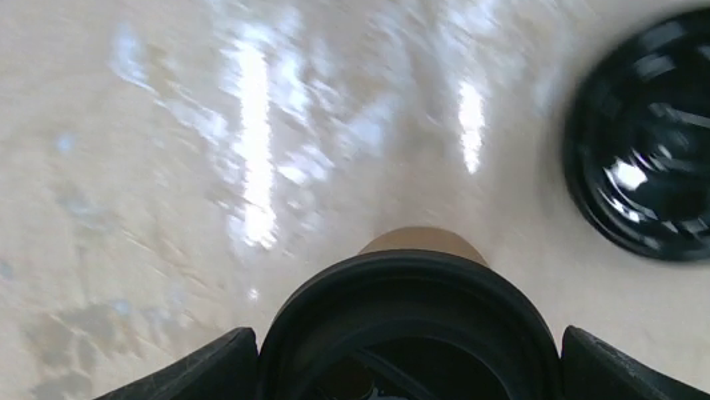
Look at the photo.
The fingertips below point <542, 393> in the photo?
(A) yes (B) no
(B) no
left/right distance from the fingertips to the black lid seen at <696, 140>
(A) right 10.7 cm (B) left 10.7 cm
(A) right 10.7 cm
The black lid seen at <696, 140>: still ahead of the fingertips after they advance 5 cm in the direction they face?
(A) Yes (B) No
(A) Yes
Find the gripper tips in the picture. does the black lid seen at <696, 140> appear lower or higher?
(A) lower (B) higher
(B) higher
